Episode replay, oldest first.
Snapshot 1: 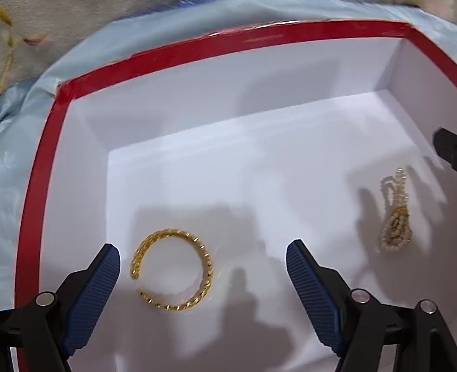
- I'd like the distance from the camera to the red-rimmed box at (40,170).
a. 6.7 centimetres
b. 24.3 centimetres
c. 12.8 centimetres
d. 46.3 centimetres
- c. 12.8 centimetres
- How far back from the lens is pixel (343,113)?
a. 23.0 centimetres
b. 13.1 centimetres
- a. 23.0 centimetres
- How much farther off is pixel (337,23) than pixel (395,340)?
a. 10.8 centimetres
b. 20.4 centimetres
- a. 10.8 centimetres
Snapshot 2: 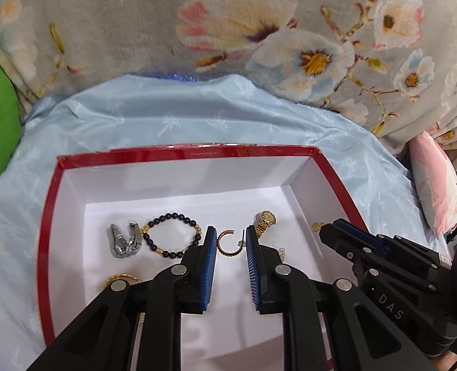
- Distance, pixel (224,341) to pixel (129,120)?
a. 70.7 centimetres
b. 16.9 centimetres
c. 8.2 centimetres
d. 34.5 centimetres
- d. 34.5 centimetres
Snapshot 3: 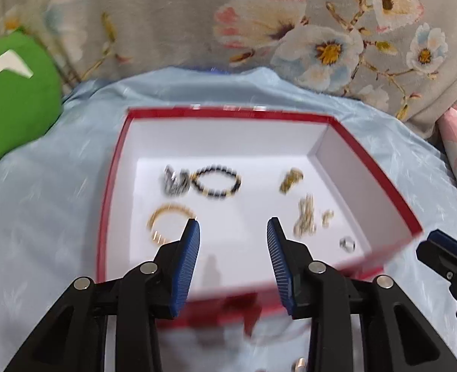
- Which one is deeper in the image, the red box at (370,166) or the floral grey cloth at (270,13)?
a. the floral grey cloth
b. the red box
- a. the floral grey cloth
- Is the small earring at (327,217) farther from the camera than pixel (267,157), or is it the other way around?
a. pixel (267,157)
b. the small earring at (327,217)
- a. pixel (267,157)
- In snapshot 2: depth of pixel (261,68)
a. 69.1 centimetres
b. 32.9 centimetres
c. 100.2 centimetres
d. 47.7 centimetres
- b. 32.9 centimetres
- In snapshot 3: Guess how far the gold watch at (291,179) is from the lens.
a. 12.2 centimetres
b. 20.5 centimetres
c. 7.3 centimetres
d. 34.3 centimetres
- d. 34.3 centimetres
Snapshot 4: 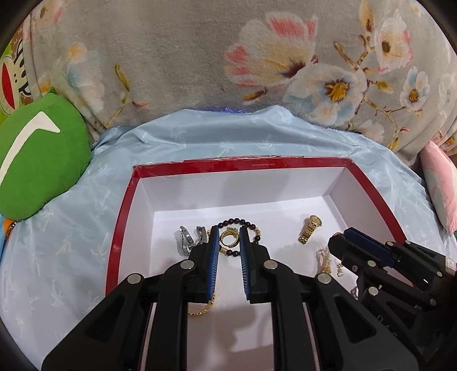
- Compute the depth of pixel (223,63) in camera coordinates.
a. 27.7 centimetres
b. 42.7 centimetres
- a. 27.7 centimetres
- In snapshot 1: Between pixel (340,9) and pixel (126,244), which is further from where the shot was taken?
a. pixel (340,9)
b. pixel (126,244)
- a. pixel (340,9)
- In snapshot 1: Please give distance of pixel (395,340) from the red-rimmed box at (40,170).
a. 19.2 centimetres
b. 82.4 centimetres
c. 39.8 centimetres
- a. 19.2 centimetres
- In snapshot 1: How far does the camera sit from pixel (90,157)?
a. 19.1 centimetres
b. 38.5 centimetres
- a. 19.1 centimetres
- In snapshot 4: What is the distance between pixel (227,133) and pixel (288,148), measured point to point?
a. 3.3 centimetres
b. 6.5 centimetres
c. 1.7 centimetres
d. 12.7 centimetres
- d. 12.7 centimetres
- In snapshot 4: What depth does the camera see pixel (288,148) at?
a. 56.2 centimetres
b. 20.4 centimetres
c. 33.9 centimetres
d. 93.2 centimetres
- c. 33.9 centimetres
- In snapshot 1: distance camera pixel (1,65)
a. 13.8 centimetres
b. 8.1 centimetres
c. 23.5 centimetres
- c. 23.5 centimetres
